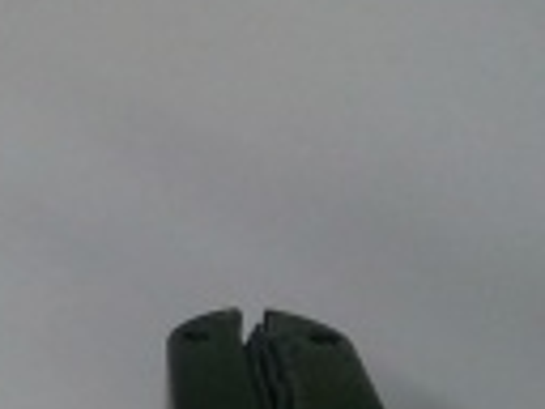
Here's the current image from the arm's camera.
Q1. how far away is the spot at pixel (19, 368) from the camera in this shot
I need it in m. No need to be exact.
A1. 0.15 m.

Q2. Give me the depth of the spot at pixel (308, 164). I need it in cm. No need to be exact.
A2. 18 cm.

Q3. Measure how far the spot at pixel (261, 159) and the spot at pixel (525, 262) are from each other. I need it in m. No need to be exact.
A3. 0.05 m.

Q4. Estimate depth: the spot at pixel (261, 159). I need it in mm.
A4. 179 mm.

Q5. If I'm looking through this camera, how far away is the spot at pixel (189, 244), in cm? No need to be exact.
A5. 17 cm.

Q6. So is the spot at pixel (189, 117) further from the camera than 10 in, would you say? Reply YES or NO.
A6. NO.

